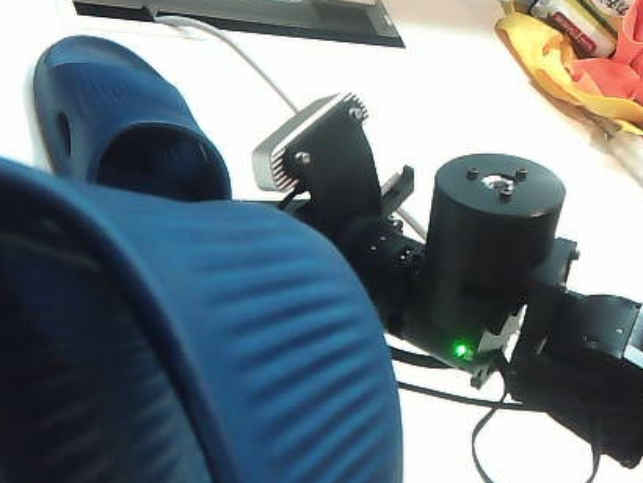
Operator: what is distance of pixel (300, 145) to the camera
(in centimetres)
Robot: 36.5 centimetres
Operator: Estimate the distance from the camera to pixel (493, 165). (in centimetres)
Robot: 35.0 centimetres
Operator: How far is pixel (419, 58) from pixel (314, 116) in centimetres?
Robot: 48.6 centimetres
Operator: Using depth, how far is pixel (182, 159) from pixel (300, 145) in centimetres?
Robot: 18.5 centimetres
Operator: What distance separates pixel (336, 218) from the camera in centimetres?
Robot: 40.3 centimetres
Operator: Give me the depth of pixel (333, 126). (in centimetres)
Robot: 37.6 centimetres
Operator: Please tell me the depth of pixel (182, 159) as seen from the camera. (in centimetres)
Robot: 52.5 centimetres
